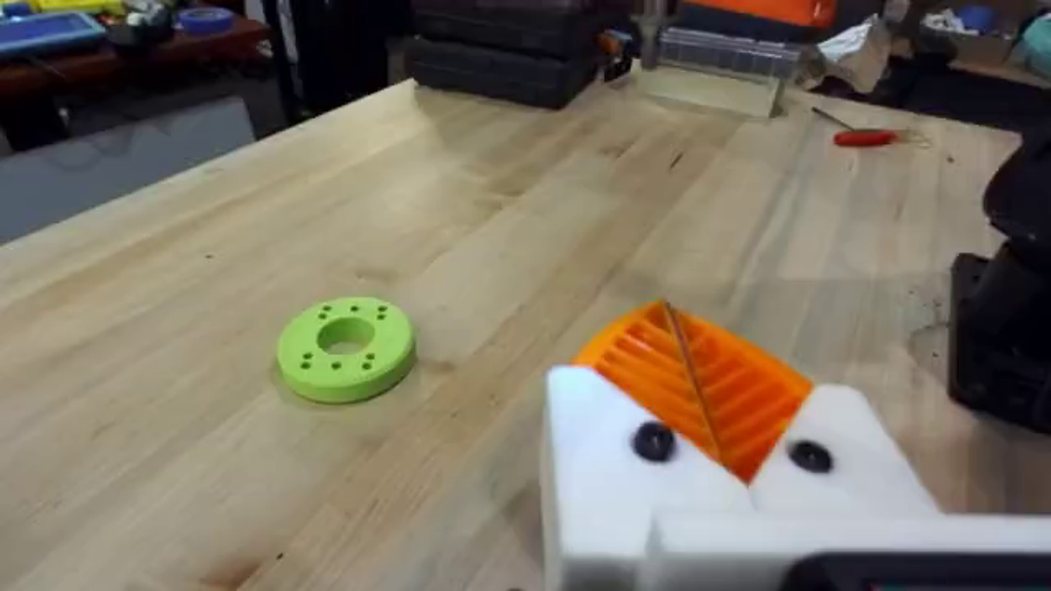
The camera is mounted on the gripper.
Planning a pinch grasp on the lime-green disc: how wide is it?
Somewhere near 86 mm.
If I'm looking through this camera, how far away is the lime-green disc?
It's roughly 416 mm from the lens.
